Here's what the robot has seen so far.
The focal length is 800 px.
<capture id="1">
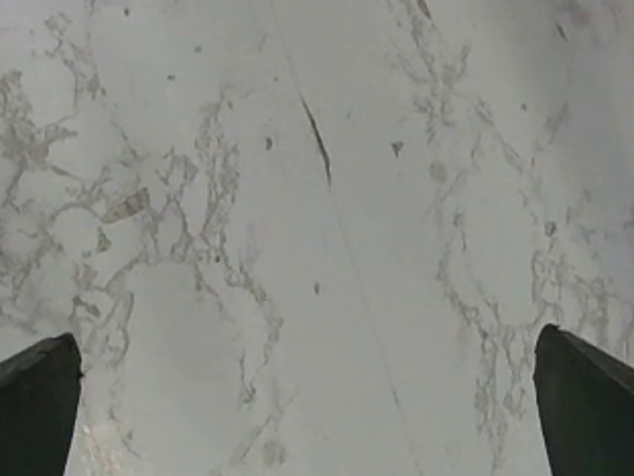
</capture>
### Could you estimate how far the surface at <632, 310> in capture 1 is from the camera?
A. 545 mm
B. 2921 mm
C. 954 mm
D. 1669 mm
A

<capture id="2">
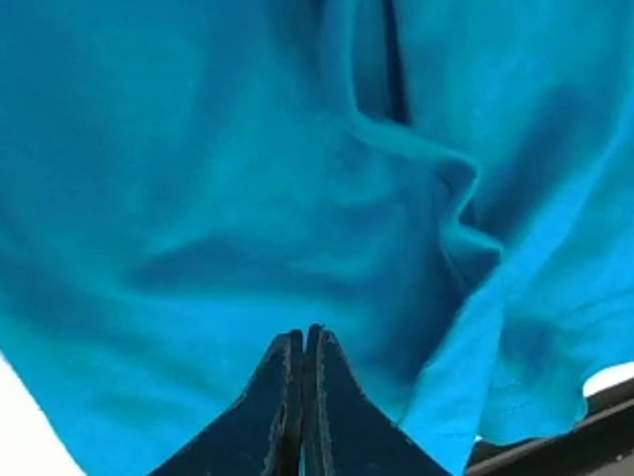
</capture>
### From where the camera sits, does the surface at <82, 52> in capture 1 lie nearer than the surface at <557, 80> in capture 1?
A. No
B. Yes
B

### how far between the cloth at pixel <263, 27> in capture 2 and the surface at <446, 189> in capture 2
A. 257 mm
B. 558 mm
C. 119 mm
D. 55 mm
D

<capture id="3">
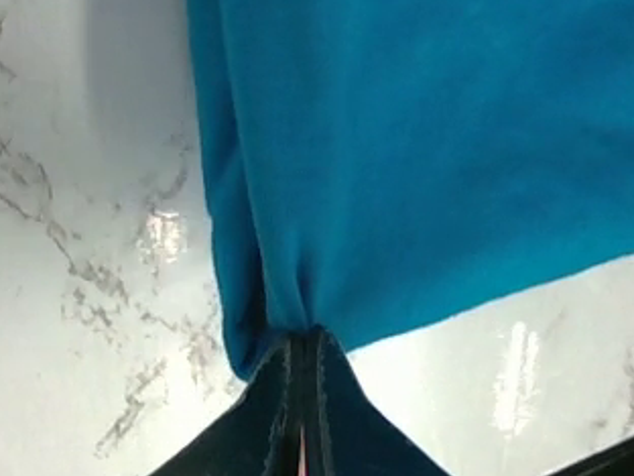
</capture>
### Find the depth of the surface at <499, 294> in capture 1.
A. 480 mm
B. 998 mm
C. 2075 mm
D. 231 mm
A

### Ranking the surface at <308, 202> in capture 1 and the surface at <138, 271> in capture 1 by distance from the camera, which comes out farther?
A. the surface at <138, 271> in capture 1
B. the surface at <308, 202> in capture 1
B

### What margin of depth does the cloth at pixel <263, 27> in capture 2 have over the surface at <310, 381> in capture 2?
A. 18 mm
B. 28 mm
B

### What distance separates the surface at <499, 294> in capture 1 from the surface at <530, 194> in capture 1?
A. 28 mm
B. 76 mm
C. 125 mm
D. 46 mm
B

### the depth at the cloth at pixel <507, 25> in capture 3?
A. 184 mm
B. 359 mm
A

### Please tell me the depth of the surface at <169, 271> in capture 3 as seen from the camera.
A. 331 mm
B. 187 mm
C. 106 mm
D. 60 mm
B

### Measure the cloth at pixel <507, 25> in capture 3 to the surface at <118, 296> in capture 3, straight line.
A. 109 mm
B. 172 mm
A

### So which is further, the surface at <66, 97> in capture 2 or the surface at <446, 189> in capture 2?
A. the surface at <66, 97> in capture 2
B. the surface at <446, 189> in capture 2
B

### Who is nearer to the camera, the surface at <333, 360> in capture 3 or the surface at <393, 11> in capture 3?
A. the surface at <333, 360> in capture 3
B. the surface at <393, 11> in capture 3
A

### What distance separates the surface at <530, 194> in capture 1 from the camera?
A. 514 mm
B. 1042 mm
A

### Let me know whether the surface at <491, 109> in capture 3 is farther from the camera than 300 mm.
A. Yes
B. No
B

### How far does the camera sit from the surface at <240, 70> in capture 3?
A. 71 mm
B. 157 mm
B

